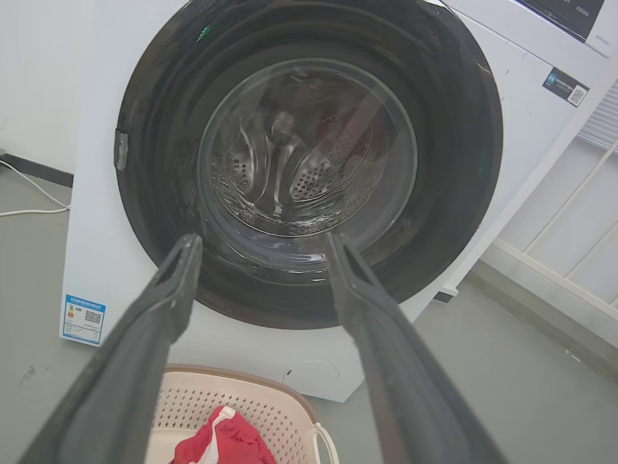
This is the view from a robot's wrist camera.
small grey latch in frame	yes
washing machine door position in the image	<458, 129>
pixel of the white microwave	not in frame
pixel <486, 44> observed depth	393 mm
